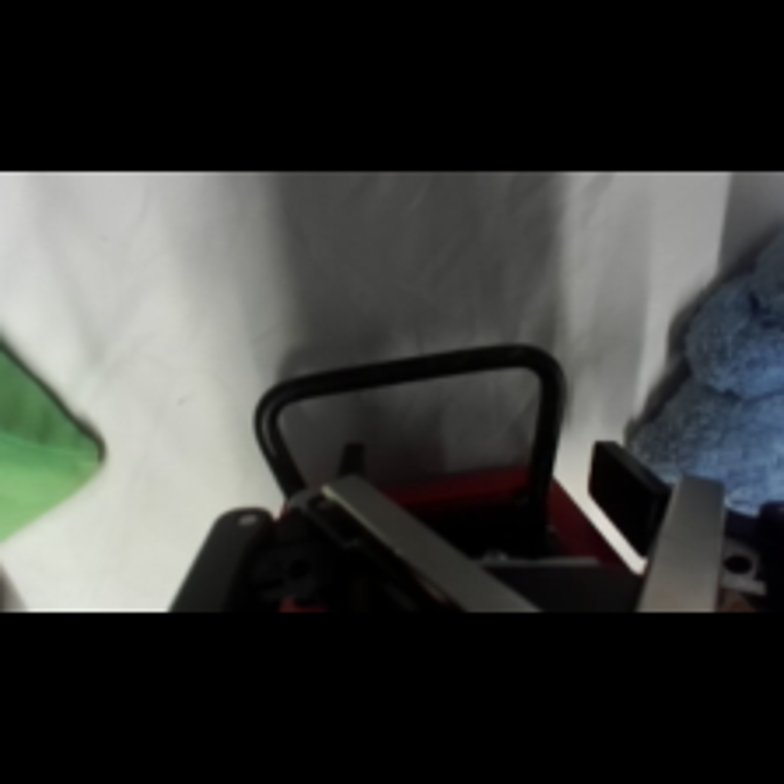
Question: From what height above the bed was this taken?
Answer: around 16.8 centimeters

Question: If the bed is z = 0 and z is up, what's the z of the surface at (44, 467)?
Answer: around 2.4 centimeters

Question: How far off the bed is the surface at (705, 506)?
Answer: around 9.4 centimeters

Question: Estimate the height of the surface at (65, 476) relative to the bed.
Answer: around 1.9 centimeters

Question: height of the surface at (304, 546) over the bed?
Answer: around 8.5 centimeters

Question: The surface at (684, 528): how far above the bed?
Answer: around 10.1 centimeters

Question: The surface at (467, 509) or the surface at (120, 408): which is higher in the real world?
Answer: the surface at (467, 509)

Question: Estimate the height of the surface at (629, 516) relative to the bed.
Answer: around 7.1 centimeters

